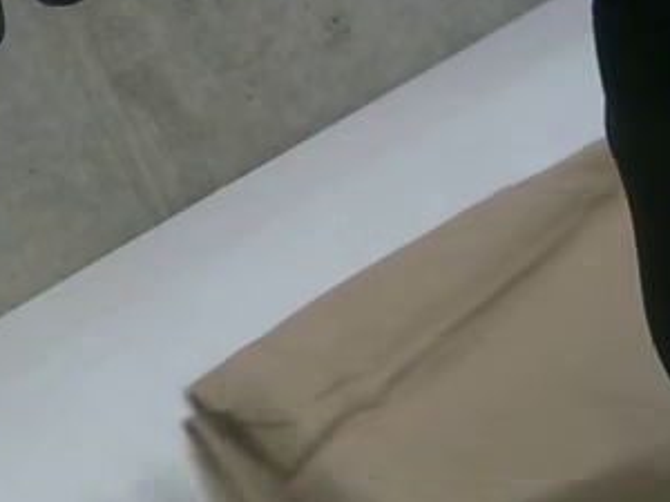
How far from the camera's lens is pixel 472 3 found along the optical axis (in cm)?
83.6

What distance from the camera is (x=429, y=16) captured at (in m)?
0.816

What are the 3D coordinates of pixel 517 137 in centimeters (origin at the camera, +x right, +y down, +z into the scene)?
(10.2, -6.4, 52.4)

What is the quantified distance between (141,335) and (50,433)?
9.2 cm

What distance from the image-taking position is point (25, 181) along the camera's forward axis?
0.662 metres

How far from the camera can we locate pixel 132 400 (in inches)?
16.50

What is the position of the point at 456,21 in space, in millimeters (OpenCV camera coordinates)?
(107, -208, 830)

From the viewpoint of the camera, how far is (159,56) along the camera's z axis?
0.702 m

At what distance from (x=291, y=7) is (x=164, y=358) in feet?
1.311

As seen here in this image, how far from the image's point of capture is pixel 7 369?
21.25 inches

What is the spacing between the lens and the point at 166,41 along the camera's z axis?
0.703m

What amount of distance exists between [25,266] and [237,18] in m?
0.266

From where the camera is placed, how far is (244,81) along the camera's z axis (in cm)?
73.9

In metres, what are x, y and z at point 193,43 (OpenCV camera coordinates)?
(-0.116, -0.168, 0.713)

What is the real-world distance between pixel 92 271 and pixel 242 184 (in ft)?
0.468

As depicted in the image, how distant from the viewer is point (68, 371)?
49.0 centimetres
